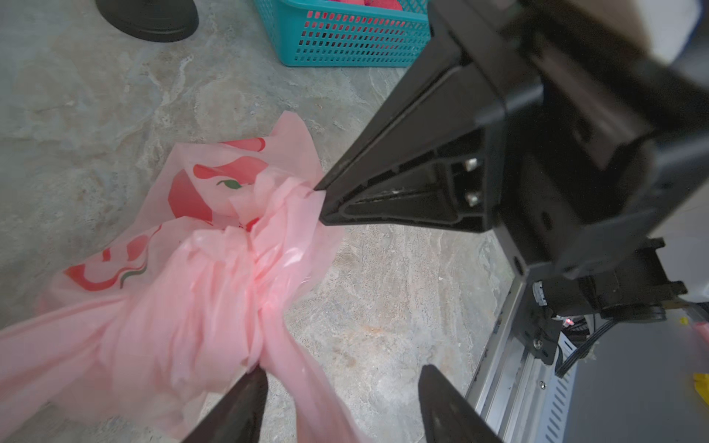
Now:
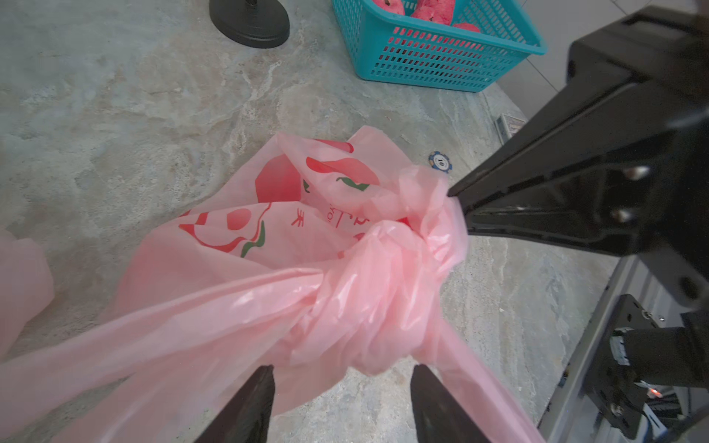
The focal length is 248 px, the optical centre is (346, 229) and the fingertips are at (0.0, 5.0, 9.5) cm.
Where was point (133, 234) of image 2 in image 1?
[44, 278]
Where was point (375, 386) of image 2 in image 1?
[328, 373]
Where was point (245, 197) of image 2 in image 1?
[161, 217]
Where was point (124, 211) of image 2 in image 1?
[28, 254]
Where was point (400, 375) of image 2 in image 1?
[351, 358]
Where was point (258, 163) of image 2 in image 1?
[167, 177]
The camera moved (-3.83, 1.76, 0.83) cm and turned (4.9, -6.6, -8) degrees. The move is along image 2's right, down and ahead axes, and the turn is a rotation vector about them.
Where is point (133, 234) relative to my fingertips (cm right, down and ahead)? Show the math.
In image 1: (44, 278)
Lens distortion: small
Without the rotation = (44, 278) rotated by (-4.9, 6.6, 8) degrees = (99, 257)
Disparity in x = 99 - 133 = -34 px
Pixels from centre = 99 - 346 = -247 px
Depth = (focal length * move right - pixels from centre * move ahead) / disparity = (248 * (-3.83) - (-247) * 0.83) / (-34) = (-949.84 - (-205.01)) / (-34) = -744.83 / (-34) = 21.9 cm
Right of the camera = (x - centre x) * depth / focal length = (133 - 346) * 21.9 / 248 = -18.8 cm
Down from the camera = (y - centre y) * depth / focal length = (234 - 229) * 21.9 / 248 = 0.4 cm
From the fingertips = (right, down, depth) - fingertips = (-18.8, 0.4, 21.9) - (0.0, 5.0, 9.5) = (-18.8, -4.6, 12.4) cm
If I closed now, would that point be between the fingertips? no
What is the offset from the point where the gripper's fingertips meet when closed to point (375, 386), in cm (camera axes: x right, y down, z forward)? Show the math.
In image 1: (328, 373)
Lens distortion: small
Without the rotation = (328, 373) rotated by (-4.9, 6.6, 8) degrees = (334, 400)
Disparity in x = 334 - 375 = -41 px
Pixels from centre = 334 - 346 = -12 px
Depth = (focal length * move right - pixels from centre * move ahead) / disparity = (248 * (-3.83) - (-12) * 0.83) / (-41) = (-949.84 - (-9.96)) / (-41) = -939.88 / (-41) = 22.9 cm
Right of the camera ≈ 2.7 cm
Down from the camera ≈ 13.5 cm
From the fingertips = (right, down, depth) - fingertips = (2.7, 13.5, 22.9) - (0.0, 5.0, 9.5) = (2.7, 8.5, 13.4) cm
If I closed now, would that point be between the fingertips? no
